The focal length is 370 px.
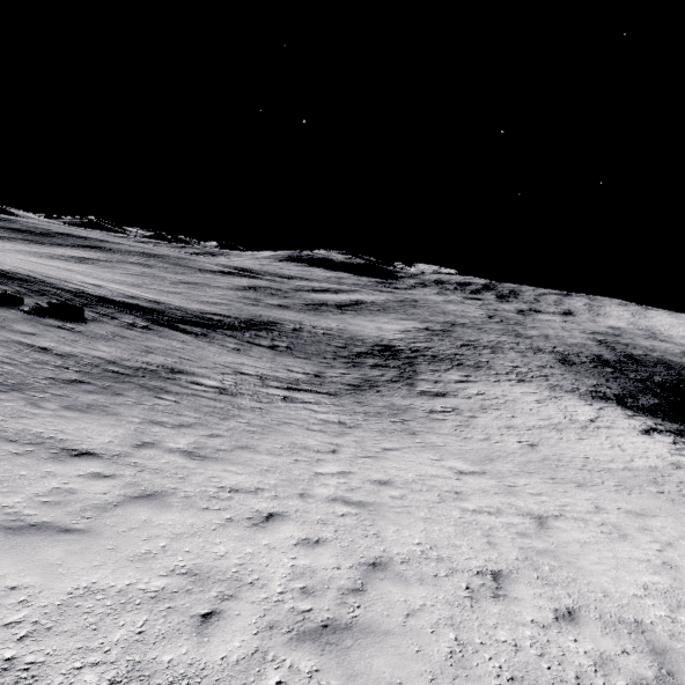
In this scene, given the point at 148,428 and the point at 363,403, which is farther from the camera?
the point at 363,403

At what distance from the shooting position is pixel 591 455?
17466mm

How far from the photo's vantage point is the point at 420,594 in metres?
5.37

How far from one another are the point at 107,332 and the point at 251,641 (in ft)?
69.0

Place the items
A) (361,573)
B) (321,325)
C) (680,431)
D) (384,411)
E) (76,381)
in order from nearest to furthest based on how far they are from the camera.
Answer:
(361,573) < (76,381) < (384,411) < (680,431) < (321,325)

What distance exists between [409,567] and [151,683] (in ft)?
13.3

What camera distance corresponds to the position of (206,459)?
29.6 feet

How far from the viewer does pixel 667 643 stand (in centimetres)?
533

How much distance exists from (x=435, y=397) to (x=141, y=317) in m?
22.0

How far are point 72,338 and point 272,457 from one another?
13391 mm

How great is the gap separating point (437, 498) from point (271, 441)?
5.38 meters

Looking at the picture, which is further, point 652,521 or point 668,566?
point 652,521

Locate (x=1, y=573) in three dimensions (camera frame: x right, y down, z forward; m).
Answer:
(-3.74, 2.54, 4.01)

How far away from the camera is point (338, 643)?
4.10 metres

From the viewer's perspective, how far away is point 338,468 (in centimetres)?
1072

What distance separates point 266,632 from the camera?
4061 mm

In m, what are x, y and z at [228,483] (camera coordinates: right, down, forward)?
(-2.46, 3.05, 7.92)

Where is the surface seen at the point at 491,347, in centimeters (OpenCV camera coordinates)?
(1978, 80, 4905)

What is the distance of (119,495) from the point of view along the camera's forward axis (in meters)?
6.29

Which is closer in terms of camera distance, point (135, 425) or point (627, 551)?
point (627, 551)

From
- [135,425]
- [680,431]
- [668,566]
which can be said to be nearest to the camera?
[668,566]

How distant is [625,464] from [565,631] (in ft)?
48.8

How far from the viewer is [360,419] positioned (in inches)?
723
